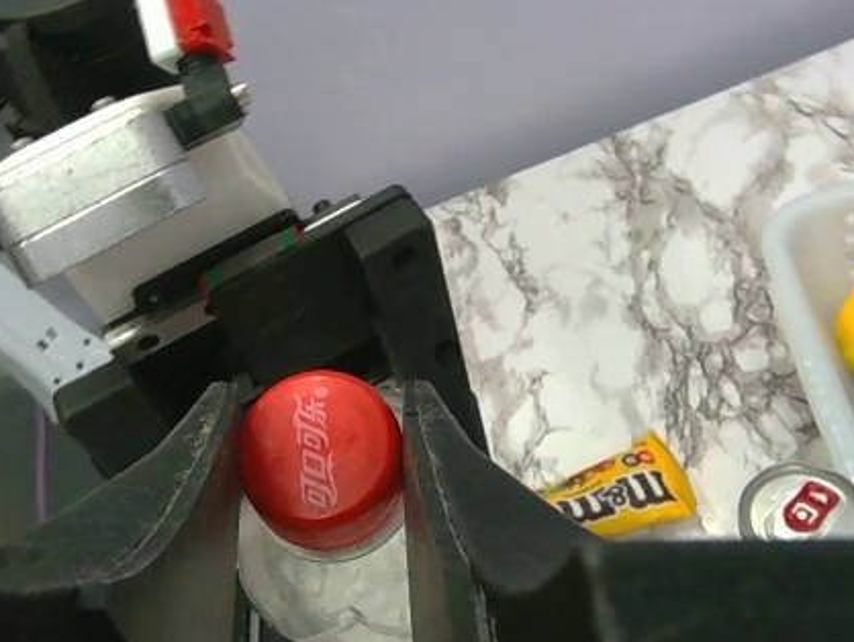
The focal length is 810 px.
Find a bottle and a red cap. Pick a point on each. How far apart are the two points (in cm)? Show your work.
Bottle: pixel (323, 551), depth: about 13.8 cm
Red cap: pixel (323, 442), depth: about 13.4 cm
Offset across the image: about 2.0 cm
Depth offset = 13.8 - 13.4 = 0.4 cm
Distance = sqrt(offset across the image^2 + depth offset^2) = sqrt(2.0^2 + 0.4^2) = 2.0 cm
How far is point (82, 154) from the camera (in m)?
0.160
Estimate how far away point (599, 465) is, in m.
0.531
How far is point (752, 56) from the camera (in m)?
0.763
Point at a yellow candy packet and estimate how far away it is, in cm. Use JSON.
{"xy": [636, 489], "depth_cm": 50.2}
